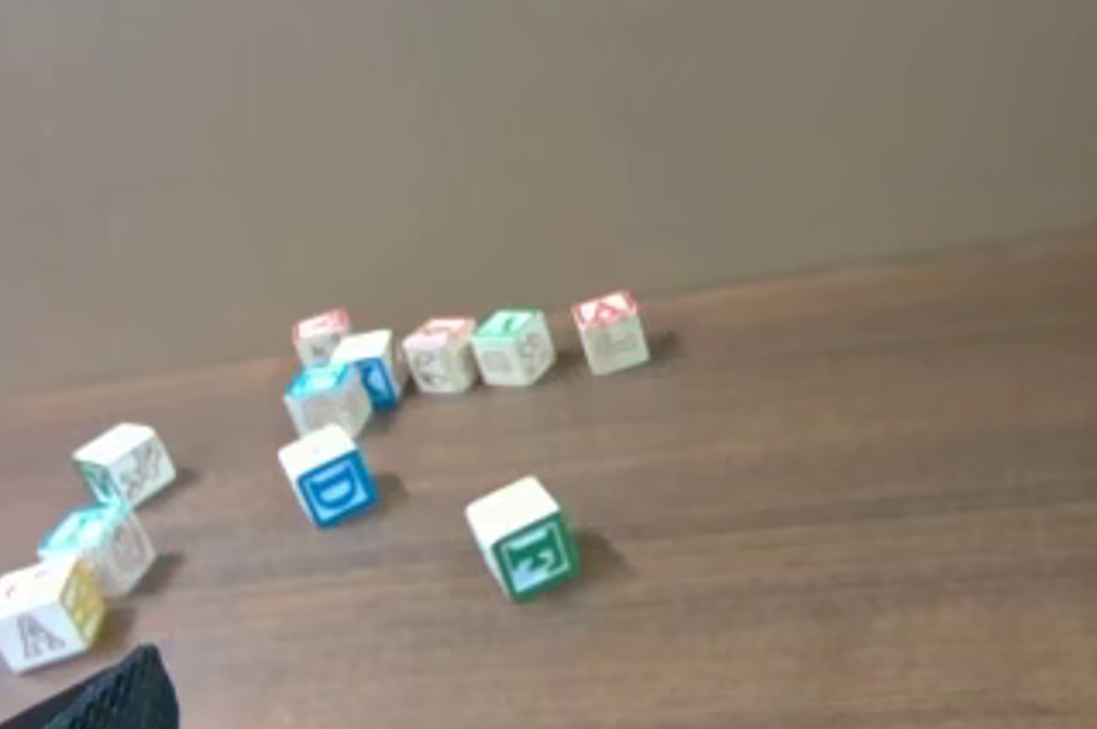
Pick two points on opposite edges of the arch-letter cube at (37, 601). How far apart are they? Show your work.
Real size ≈ 3.9 cm
Edges: (26, 567), (57, 658)
Size in pixels = √((57 − 26)² + (658 − 567)²) = 96 px
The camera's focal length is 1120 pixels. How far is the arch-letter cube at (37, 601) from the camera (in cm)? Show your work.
Depth = focal length × real size / size in pixels = 1120 × 3.9 / 96 = 45.5 cm
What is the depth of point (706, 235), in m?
0.635
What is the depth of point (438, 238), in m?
0.652
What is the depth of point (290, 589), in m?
0.460
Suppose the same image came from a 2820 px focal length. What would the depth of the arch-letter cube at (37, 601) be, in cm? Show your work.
Depth = focal length × real size / size in pixels = 2820 × 3.9 / 96 = 114.6 cm
